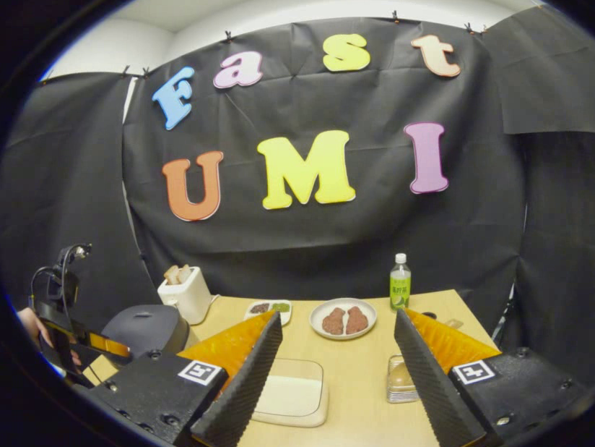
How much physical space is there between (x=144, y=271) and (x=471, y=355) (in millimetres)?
1117

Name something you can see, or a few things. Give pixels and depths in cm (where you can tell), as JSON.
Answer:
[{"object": "rice box", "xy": [292, 394], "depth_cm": 36.8}, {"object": "cooker", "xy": [151, 326]}, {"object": "holder", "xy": [399, 383], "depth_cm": 28.5}]

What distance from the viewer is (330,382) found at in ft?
1.316

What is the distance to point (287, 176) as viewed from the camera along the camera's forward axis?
2.847ft

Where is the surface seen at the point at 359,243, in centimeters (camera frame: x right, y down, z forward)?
(23.6, 8.6, 85.3)

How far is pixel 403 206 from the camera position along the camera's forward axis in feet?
2.619

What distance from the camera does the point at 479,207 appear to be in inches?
28.19

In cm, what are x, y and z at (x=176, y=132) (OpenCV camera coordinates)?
(-54.6, -43.7, 83.8)

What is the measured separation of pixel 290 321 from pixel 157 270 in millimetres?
715

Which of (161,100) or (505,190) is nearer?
(505,190)

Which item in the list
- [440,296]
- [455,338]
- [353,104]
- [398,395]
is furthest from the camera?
[353,104]

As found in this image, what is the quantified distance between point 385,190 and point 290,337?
0.651 meters

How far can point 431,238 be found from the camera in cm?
79.5

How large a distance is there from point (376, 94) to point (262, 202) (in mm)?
669

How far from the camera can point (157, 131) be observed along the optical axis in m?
0.829

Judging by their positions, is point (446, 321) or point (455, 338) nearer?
point (455, 338)

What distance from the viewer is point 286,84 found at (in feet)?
2.593

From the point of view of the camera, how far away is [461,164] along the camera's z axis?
28.26 inches
